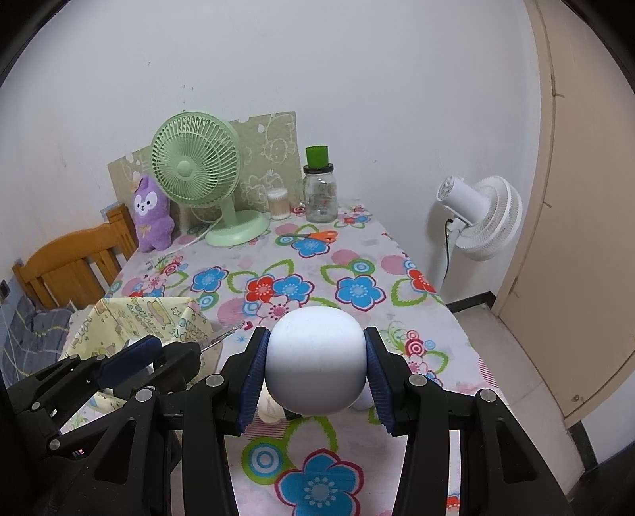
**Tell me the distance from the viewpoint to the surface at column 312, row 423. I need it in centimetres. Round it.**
23 cm, roughly.

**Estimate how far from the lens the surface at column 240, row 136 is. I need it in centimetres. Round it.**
It's 56 cm away.

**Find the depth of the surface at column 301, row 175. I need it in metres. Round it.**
0.66 m from the camera.

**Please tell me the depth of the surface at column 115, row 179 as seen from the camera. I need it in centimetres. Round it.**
About 53 cm from the camera.

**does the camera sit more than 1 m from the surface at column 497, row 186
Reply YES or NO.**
NO

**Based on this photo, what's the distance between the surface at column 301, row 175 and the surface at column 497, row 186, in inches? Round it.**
The distance is about 24 in.

